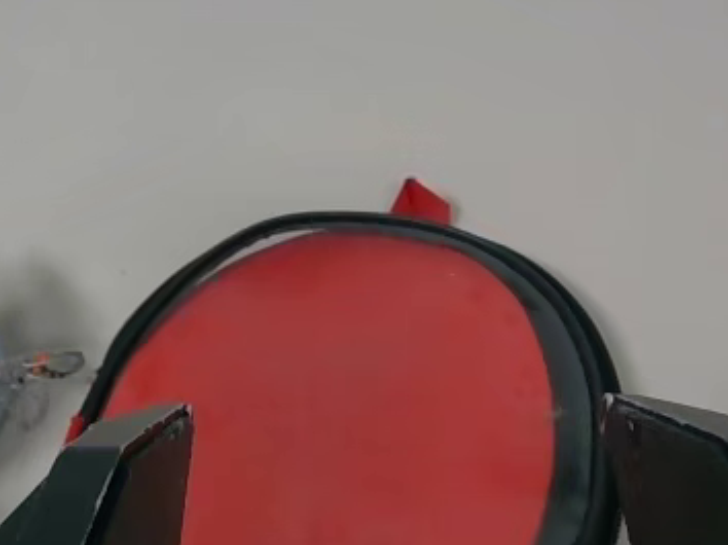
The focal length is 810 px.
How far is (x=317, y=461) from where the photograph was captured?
9.36 inches

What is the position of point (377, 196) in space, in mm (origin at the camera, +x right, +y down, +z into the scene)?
(5, -29, 321)

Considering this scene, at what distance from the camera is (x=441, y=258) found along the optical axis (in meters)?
0.275

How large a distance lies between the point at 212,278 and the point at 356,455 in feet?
0.300

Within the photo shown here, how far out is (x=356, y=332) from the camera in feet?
0.866

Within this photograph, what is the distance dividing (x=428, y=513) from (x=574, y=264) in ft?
0.349

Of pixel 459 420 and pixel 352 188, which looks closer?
pixel 459 420

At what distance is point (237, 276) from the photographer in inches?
11.37

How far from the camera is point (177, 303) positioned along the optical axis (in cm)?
28.7

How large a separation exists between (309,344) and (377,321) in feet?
0.077

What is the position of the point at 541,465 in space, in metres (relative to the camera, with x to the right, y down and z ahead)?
(0.049, 0.053, 0.222)

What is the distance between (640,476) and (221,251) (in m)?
0.224

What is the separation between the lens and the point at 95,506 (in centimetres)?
6.7

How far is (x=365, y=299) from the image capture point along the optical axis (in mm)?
272

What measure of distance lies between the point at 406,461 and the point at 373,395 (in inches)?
0.98

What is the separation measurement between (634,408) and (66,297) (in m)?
0.266

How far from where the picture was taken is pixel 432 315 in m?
0.261

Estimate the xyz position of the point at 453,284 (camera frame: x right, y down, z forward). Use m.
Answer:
(0.029, 0.004, 0.267)

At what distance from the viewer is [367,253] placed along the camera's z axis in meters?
0.283
